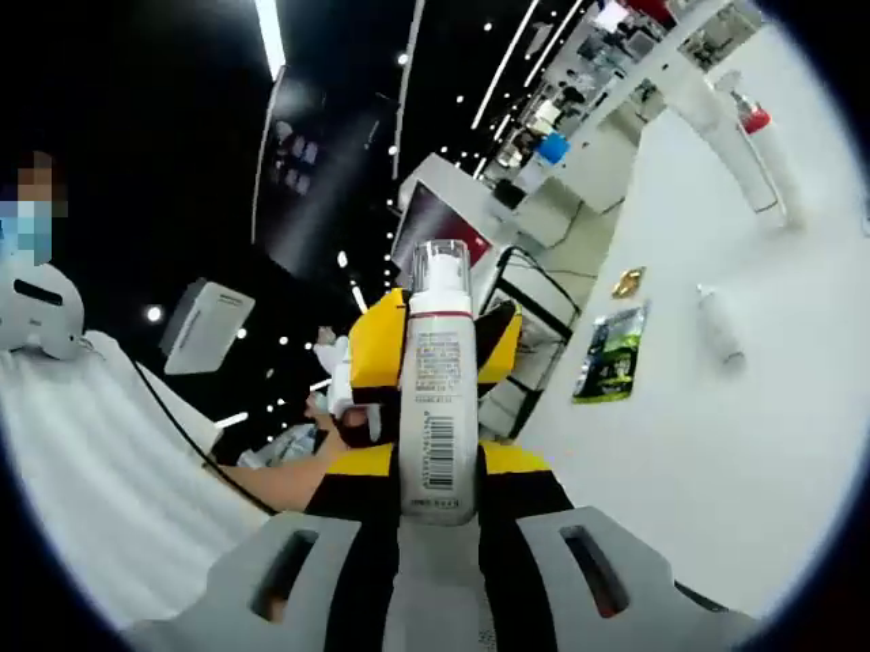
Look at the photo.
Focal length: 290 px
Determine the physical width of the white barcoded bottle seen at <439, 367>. 1.1 inches
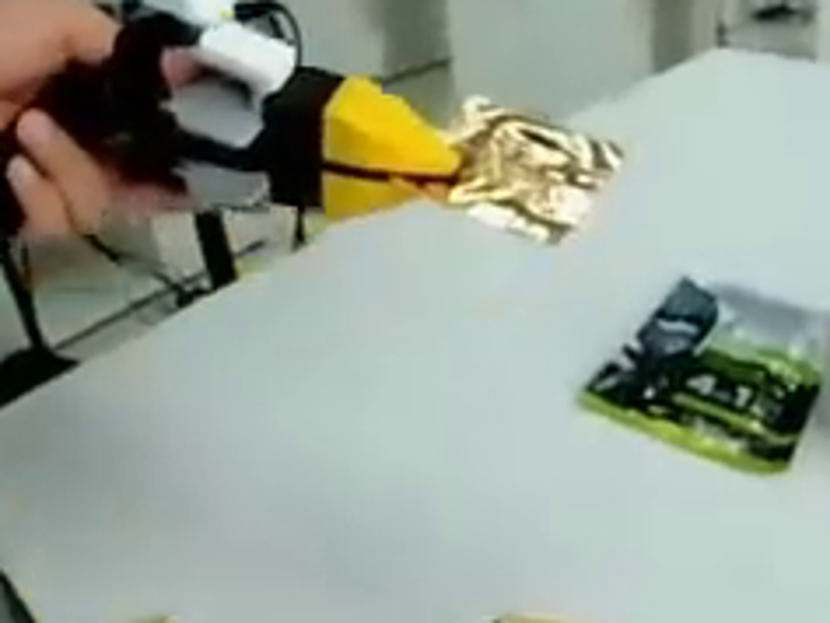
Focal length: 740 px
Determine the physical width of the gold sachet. 1.8 inches
